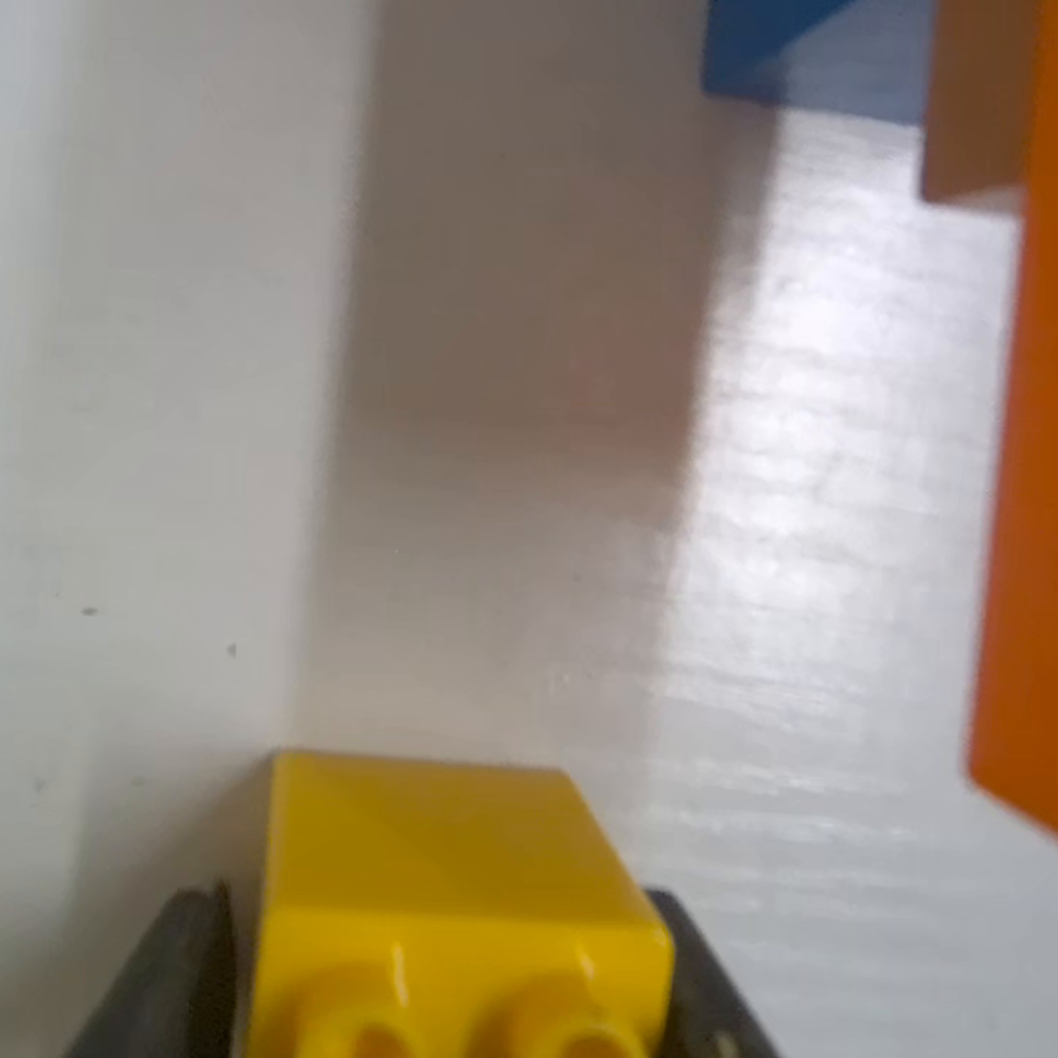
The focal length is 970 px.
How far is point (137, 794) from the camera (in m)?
0.097
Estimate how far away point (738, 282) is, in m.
0.103
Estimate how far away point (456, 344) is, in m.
0.099
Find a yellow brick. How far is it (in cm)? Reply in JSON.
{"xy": [465, 946], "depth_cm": 7.4}
